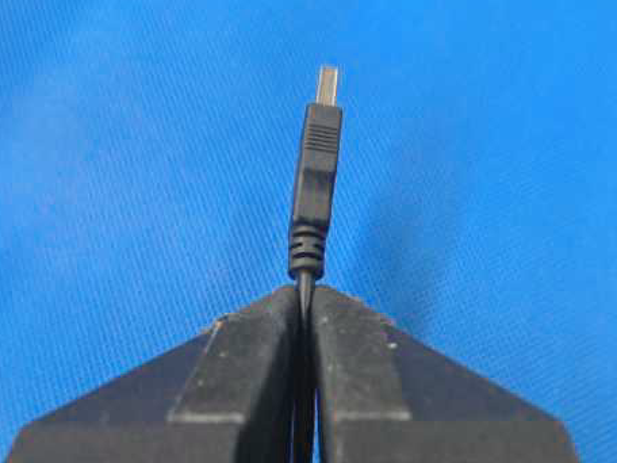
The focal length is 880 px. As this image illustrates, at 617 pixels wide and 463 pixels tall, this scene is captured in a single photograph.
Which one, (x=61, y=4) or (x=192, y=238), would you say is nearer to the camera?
(x=192, y=238)

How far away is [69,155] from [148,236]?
3.1 centimetres

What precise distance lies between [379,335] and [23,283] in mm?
112

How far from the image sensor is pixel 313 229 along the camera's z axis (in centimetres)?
16.1

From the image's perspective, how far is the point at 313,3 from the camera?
245 mm

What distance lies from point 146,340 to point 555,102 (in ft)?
0.393

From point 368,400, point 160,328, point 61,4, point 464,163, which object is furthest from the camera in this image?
point 61,4

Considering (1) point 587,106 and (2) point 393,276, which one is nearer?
(2) point 393,276

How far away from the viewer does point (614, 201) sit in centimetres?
21.3

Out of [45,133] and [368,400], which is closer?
[368,400]

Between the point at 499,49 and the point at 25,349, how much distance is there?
143 millimetres

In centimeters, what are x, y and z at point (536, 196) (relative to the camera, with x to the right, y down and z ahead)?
(5.5, -0.8, 21.3)

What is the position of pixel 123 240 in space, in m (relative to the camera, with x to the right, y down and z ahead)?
(-0.043, 0.002, 0.206)

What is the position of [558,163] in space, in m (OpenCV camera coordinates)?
(0.062, -0.017, 0.218)

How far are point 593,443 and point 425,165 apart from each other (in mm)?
77

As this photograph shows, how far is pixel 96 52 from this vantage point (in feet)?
0.770

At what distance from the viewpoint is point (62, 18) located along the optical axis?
0.790ft

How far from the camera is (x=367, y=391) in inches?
3.54

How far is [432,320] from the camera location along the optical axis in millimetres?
197

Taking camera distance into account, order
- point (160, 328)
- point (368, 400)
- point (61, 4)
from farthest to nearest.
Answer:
point (61, 4), point (160, 328), point (368, 400)

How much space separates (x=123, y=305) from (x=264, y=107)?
0.064 metres

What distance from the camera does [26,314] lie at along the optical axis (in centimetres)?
19.6

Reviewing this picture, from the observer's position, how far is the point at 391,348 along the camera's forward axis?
0.355 ft
